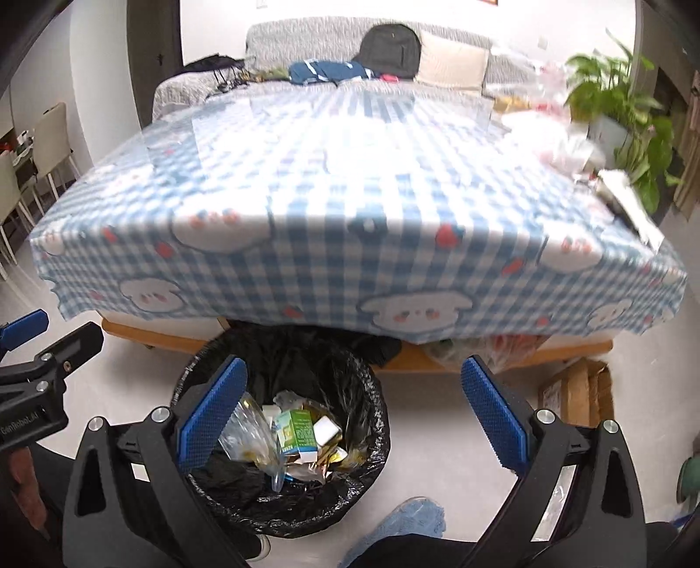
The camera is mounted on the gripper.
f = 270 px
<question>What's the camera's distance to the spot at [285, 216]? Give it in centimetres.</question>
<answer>19.8</answer>
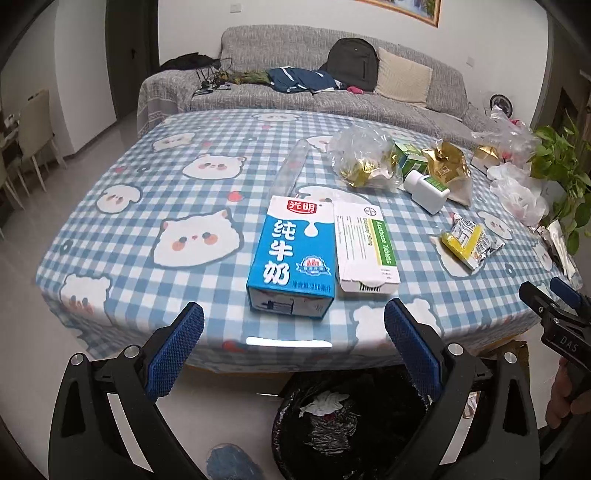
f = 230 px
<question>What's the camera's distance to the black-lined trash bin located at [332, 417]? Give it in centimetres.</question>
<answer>45.1</answer>
